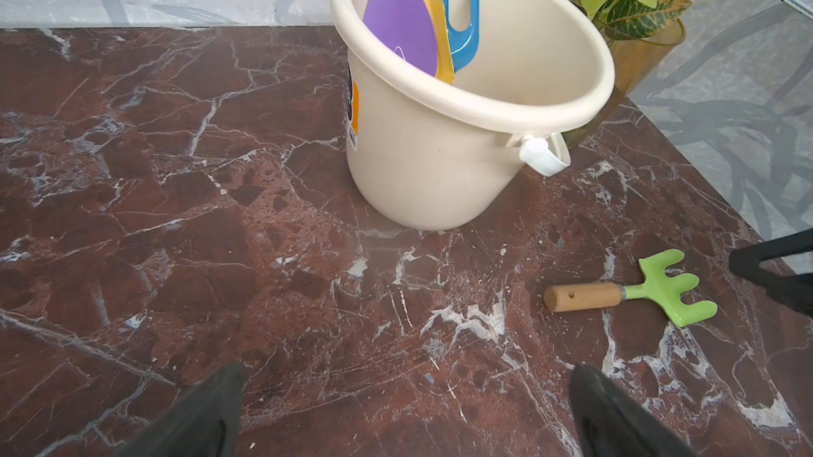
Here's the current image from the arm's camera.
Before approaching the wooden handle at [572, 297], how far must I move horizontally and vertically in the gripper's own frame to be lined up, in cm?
Move the gripper 16.2 cm to the right and 14.0 cm down.
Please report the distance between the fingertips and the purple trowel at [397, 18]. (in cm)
Looks like 27.9 cm.
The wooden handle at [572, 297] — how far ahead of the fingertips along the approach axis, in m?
About 0.181 m along the axis.
